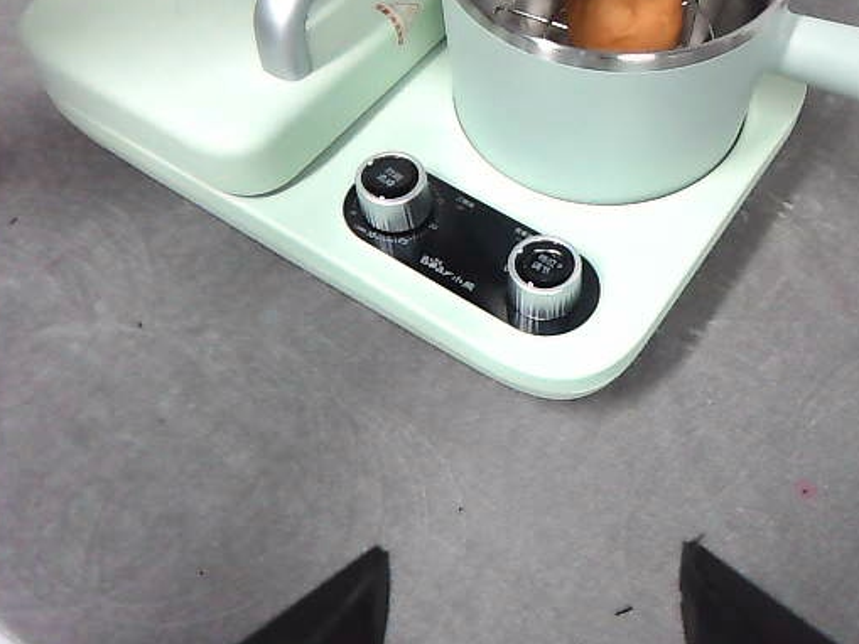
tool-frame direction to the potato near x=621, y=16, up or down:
up
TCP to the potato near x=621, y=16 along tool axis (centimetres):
25.7
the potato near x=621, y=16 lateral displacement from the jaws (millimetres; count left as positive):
-37
